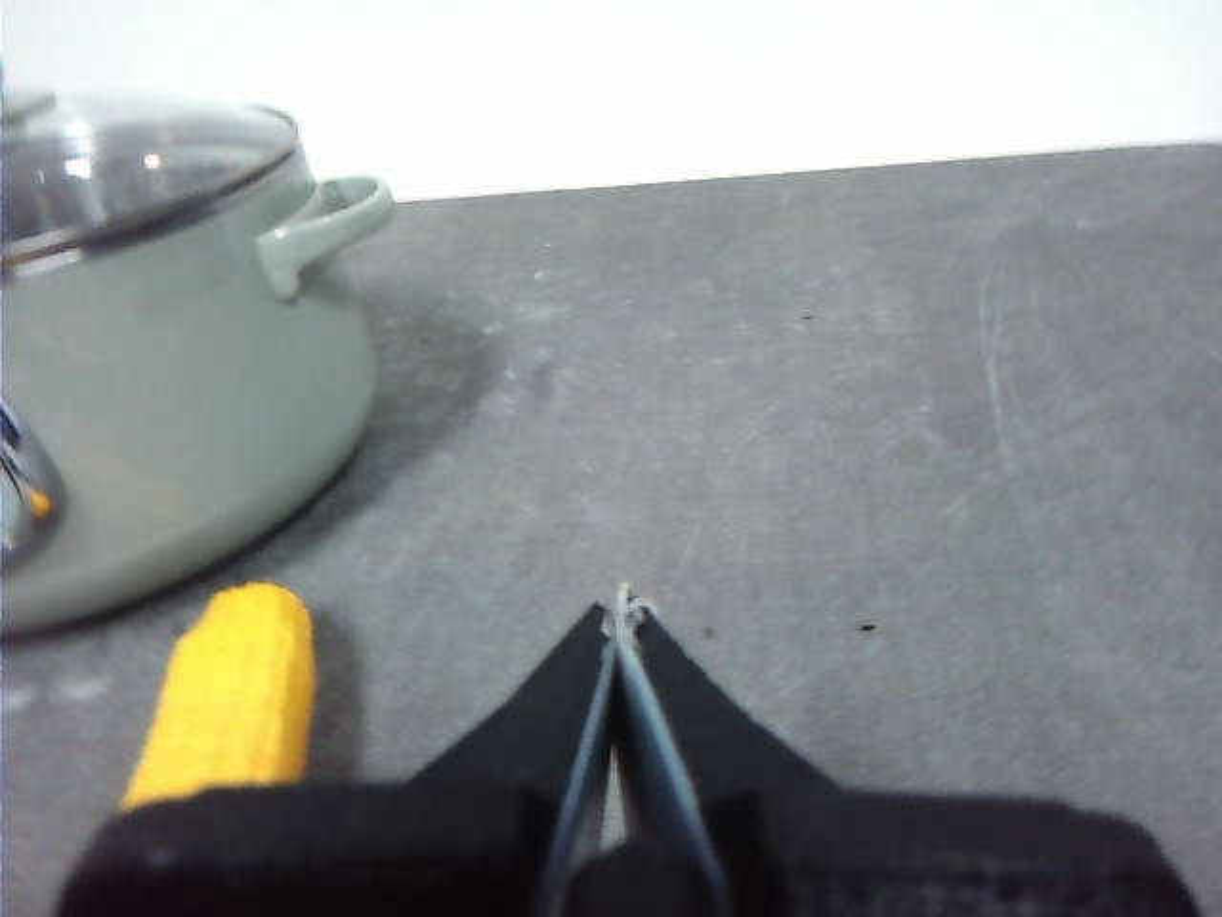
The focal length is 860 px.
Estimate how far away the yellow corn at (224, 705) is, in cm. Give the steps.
Real size ≈ 4.5 cm
Edge pixels: (163, 685), (308, 733)
Size in pixels = √((308 - 163)² + (733 - 685)²) = 153 px
Distance from the camera = focal length · real size / size in pixels = 860 · 4.5 / 153 = 25.3 cm
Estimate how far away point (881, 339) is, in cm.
45.2
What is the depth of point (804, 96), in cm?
67.8
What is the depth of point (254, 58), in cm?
70.3
